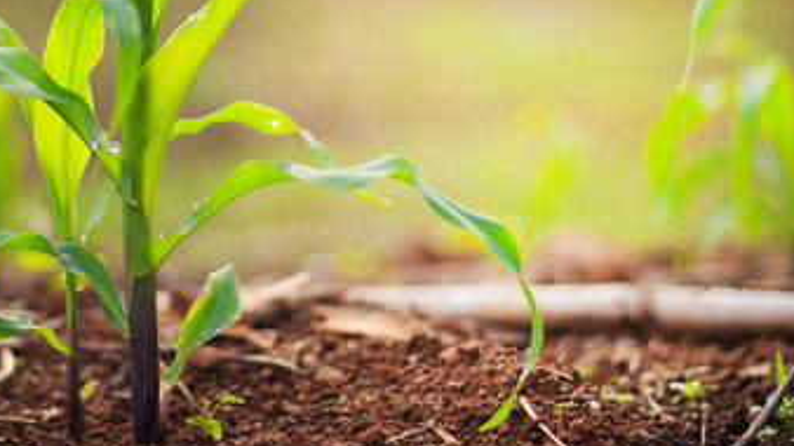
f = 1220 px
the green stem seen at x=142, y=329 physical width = 0.4 inches.
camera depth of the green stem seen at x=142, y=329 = 19.1 inches.
